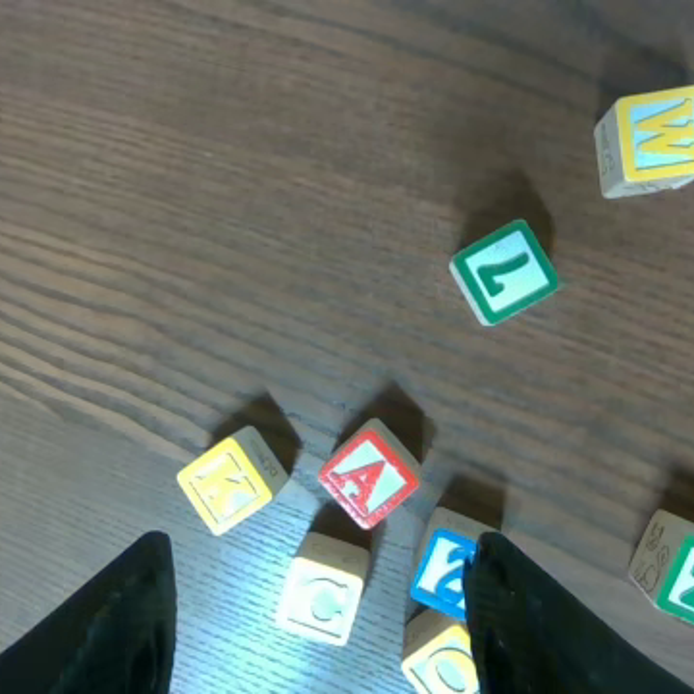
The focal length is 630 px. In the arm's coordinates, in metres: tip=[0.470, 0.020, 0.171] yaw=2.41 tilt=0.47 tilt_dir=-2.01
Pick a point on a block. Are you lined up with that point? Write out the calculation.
Block: at (371, 473)
Going straight down, the gripper lands at: (369, 435)
Error right in the picture ≈ 0.001 m
Error up in the picture ≈ -0.015 m
Picture right, in the arm's axes = (cos(yaw), sin(yaw)) = (cos(2.41), sin(2.41)) = (-0.744, 0.668)
Picture up, in the arm's axes = (-sin(yaw), cos(yaw)) = (-0.668, -0.744)
Move = error right × picture right + error up × picture up = 0.001 × (-0.744, 0.668) + (-0.015) × (-0.668, -0.744) = (0.009, 0.012) m
Goal = tip + move = (0.470, 0.020) + (0.009, 0.012) = (0.479, 0.032) m
Distance to move = √(0.009² + 0.012²) = 0.015 m
Lined up (within 0.02 m)? 0.015 < 0.02, so yes
